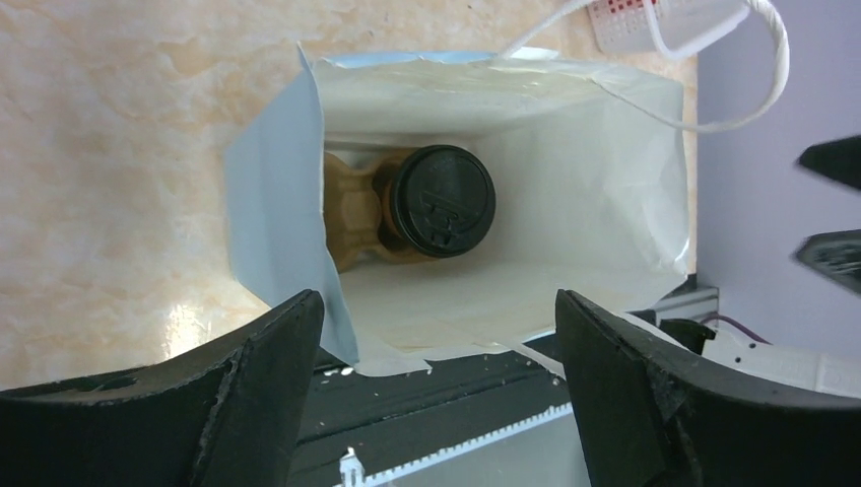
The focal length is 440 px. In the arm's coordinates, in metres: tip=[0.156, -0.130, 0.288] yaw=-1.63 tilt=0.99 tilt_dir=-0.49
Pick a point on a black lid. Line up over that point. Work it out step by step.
Black lid: at (444, 195)
Going straight down, the gripper lands at: (264, 263)
Error right in the image ≈ 0.106 m
Error up in the image ≈ 0.055 m
Image right, in the arm's axes = (cos(yaw), sin(yaw)) = (cos(-1.63), sin(-1.63)) = (-0.059, -0.998)
Image up, in the arm's axes = (-sin(yaw), cos(yaw)) = (0.998, -0.059)
Move = error right × image right + error up × image up = 0.106 × (-0.059, -0.998) + 0.055 × (0.998, -0.059) = (0.049, -0.109) m
Target = tip + move = (0.156, -0.130) + (0.049, -0.109) = (0.205, -0.239) m
Length of the move = √(0.049² + (-0.109)²) = 0.120 m
Lined up before the move (within 0.02 m)? 0.120 ≥ 0.02, so no
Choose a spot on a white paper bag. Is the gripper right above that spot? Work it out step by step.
White paper bag: at (581, 157)
Going straight down, the gripper lands at: (264, 263)
Error right in the image ≈ 0.178 m
Error up in the image ≈ 0.082 m
Image right, in the arm's axes = (cos(yaw), sin(yaw)) = (cos(-1.63), sin(-1.63)) = (-0.059, -0.998)
Image up, in the arm's axes = (-sin(yaw), cos(yaw)) = (0.998, -0.059)
Move = error right × image right + error up × image up = 0.178 × (-0.059, -0.998) + 0.082 × (0.998, -0.059) = (0.071, -0.182) m
Target = tip + move = (0.156, -0.130) + (0.071, -0.182) = (0.227, -0.312) m
Length of the move = √(0.071² + (-0.182)²) = 0.195 m
Lined up (within 0.02 m)? 0.195 ≥ 0.02, so no
